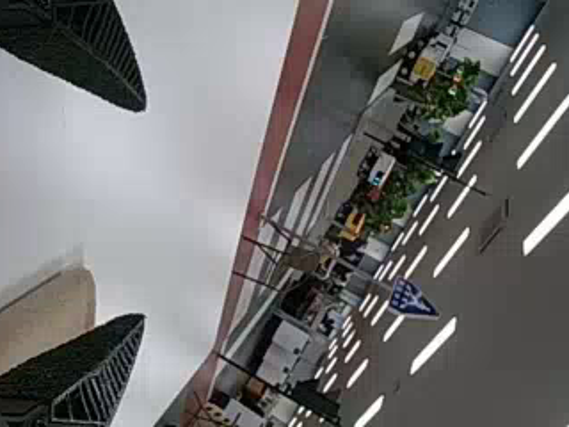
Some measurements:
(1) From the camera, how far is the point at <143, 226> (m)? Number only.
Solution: 0.46
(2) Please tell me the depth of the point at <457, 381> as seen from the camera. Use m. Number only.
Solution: 4.29
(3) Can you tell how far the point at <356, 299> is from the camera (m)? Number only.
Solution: 10.07
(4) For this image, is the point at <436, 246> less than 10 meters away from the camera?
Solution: yes
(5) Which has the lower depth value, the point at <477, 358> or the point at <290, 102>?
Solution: point at <290, 102>
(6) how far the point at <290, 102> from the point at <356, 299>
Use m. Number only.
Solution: 7.67
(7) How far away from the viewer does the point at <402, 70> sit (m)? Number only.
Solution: 7.63
